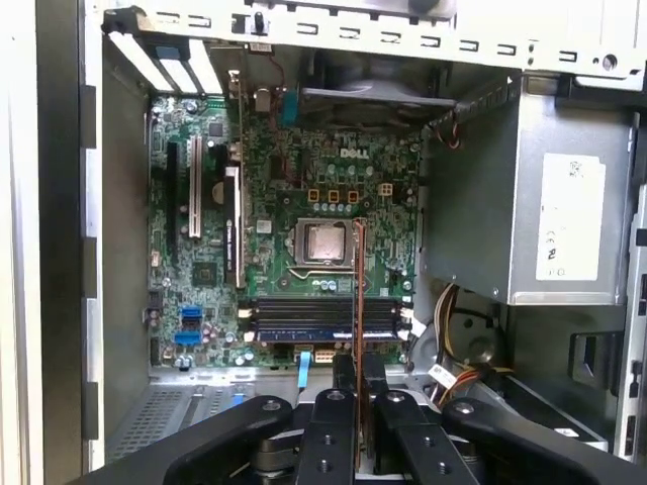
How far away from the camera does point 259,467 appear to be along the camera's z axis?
10.1cm

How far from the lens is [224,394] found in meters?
0.359

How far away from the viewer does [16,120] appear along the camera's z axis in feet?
1.132

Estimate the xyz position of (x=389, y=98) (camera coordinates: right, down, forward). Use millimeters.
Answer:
(38, -85, 228)

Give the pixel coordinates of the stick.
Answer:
(356,288)

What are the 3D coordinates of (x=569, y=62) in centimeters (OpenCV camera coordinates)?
(13.9, -10.5, 22.4)

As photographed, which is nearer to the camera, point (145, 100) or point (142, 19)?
point (142, 19)

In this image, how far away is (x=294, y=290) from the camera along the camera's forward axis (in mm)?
374

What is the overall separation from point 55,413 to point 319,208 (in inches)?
9.70

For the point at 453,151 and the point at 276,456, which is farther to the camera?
the point at 453,151

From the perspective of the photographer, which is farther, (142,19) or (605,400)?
(605,400)

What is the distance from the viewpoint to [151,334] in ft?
1.177

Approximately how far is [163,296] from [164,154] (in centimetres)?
12.6

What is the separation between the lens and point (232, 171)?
296mm

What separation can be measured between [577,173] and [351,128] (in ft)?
0.527

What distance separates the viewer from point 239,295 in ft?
1.201

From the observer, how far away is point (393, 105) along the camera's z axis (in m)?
0.249

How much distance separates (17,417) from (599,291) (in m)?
0.489
